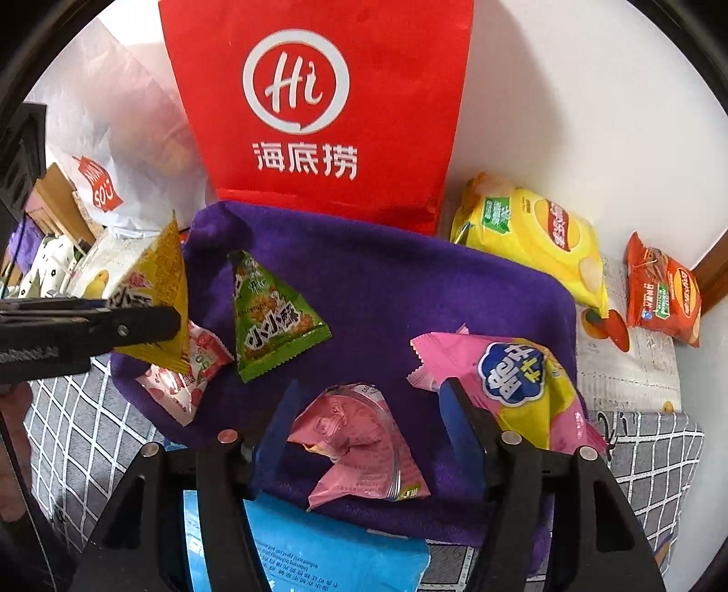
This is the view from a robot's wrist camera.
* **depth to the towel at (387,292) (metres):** 0.23
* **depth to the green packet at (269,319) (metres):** 0.18
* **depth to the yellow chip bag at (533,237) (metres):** 0.22
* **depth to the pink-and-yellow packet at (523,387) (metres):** 0.11
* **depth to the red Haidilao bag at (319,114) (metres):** 0.16
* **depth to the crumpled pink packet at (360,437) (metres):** 0.12
